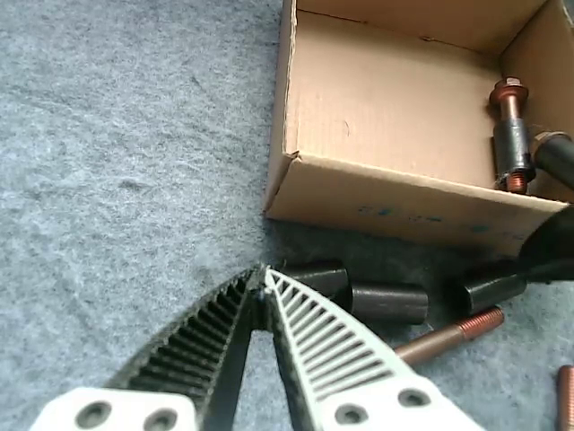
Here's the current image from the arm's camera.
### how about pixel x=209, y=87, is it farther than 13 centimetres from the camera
yes

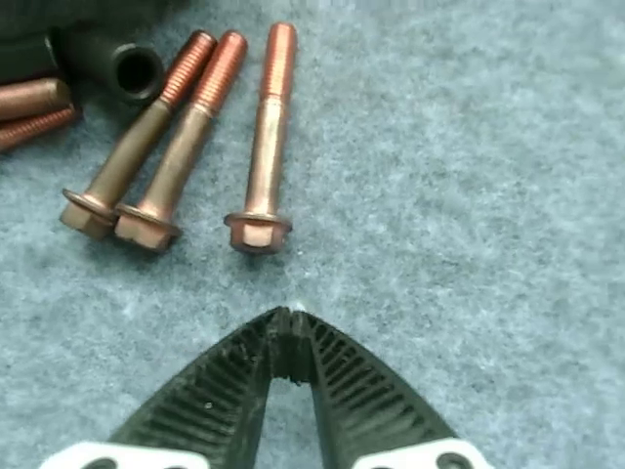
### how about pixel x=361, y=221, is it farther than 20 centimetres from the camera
no

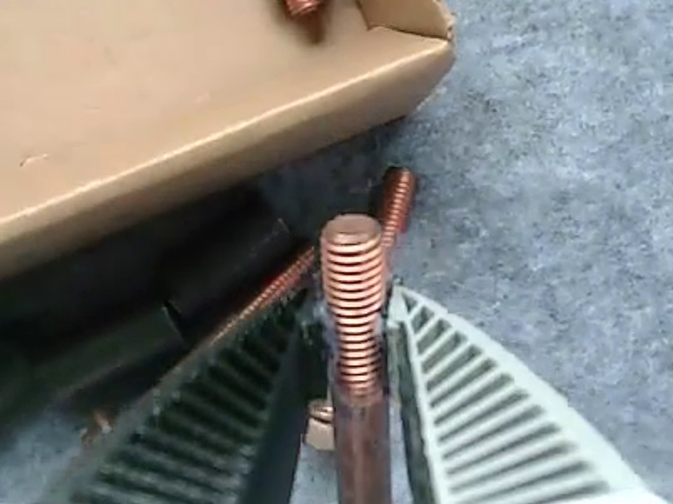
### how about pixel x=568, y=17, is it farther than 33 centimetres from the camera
no

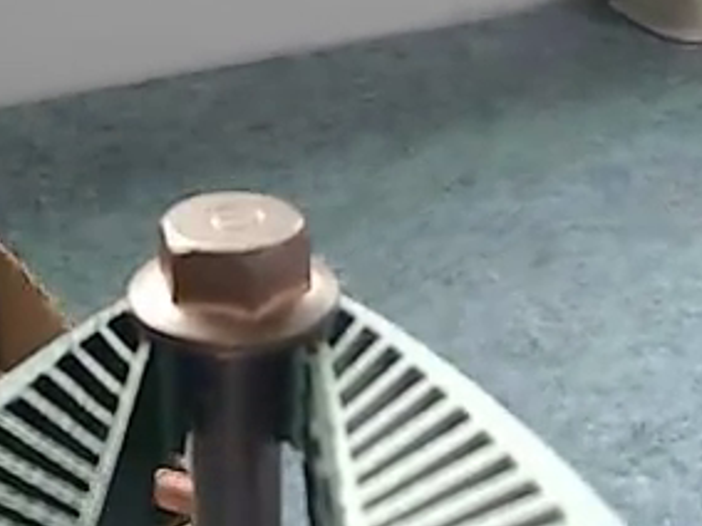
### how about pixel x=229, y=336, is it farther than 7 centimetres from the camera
yes

